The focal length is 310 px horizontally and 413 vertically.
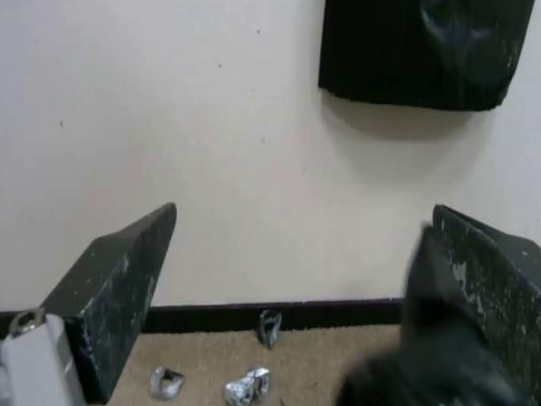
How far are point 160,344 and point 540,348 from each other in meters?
0.688

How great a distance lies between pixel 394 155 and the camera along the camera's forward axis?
22.43 inches

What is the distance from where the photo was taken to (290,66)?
0.501 metres

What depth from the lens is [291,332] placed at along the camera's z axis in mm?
693

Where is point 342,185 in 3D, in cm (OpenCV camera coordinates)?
(13.6, -2.5, 58.6)

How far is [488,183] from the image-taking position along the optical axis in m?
0.596

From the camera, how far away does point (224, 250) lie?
0.625 m

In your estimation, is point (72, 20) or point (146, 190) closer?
point (72, 20)

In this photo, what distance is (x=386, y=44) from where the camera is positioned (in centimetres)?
44.8

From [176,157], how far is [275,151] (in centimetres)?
17.2

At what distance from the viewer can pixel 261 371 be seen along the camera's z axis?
61.0cm

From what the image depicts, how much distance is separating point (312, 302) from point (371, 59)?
15.82 inches

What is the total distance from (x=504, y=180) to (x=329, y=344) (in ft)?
1.408

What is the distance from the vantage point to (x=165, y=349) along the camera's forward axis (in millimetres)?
653

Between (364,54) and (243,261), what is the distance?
1.193ft

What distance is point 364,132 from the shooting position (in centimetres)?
55.1

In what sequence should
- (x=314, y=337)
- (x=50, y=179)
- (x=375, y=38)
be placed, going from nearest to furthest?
(x=375, y=38), (x=50, y=179), (x=314, y=337)

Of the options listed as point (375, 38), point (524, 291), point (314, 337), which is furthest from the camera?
point (314, 337)

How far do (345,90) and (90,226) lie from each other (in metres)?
0.489

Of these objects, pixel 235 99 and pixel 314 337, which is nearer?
pixel 235 99

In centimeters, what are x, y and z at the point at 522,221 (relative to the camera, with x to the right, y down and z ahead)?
(52.5, 2.9, 63.0)

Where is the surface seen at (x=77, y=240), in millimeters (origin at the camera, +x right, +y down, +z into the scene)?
(-364, 53, 594)
